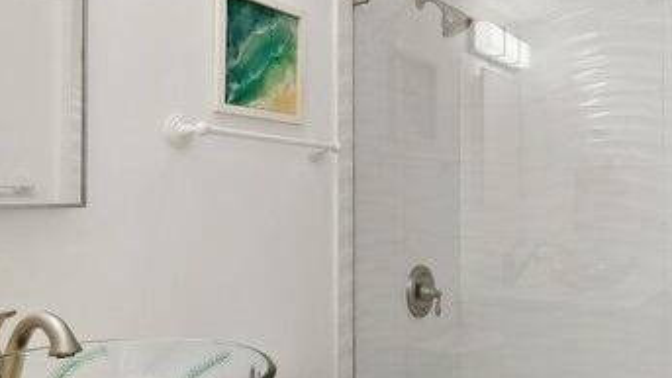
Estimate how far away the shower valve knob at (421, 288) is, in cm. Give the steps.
Opposite edges: (422, 264), (422, 319)
True span ≈ 17.9 cm
Span in the image = 319 − 264 = 55 px
Focal length ≈ 680 px
Distance = focal length × true span ÷ span in the image = 680 × 17.9 ÷ 55 = 221.3 cm
